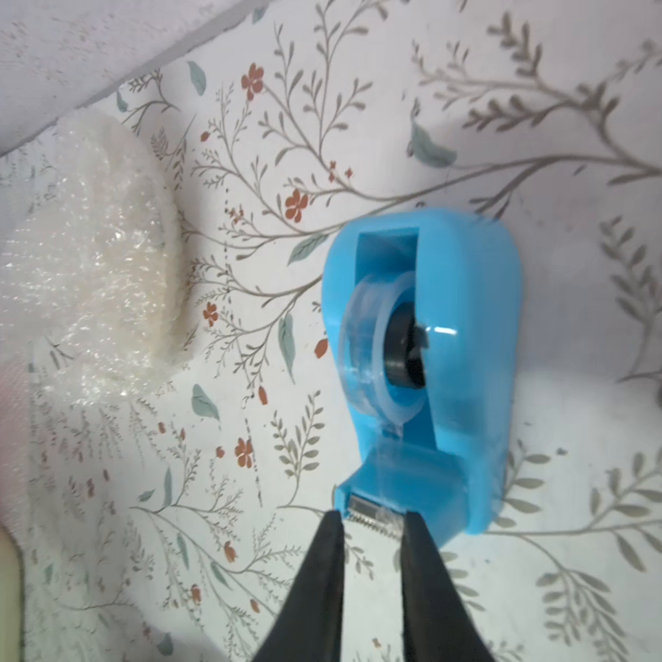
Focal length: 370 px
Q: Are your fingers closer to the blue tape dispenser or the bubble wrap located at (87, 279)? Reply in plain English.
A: The blue tape dispenser is the nearer one.
